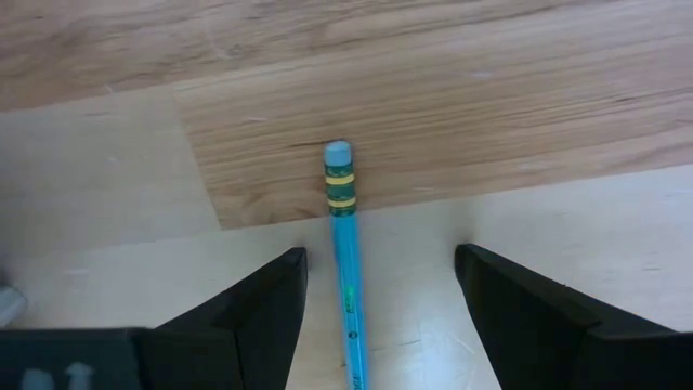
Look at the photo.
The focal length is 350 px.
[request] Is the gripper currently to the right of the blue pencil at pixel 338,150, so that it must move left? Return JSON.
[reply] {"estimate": true}
